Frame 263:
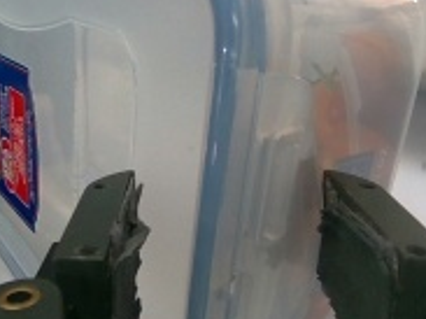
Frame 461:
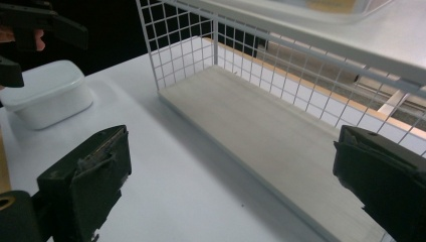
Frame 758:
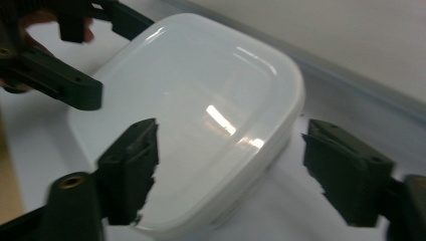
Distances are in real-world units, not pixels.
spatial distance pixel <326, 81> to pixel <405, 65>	4.8 cm.
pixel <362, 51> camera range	15.8 cm.
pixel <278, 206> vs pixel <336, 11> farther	Pixel <336, 11>.
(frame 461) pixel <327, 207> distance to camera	24.9 cm.
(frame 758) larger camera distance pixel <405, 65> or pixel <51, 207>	Pixel <405, 65>.
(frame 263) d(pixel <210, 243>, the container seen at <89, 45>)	6.8 cm.
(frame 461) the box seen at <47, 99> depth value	36.1 cm.
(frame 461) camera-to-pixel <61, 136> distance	36.7 cm.
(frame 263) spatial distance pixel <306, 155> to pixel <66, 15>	8.4 cm.
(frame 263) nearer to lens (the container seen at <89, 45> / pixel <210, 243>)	Pixel <210, 243>.
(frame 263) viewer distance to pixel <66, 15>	14.2 cm.
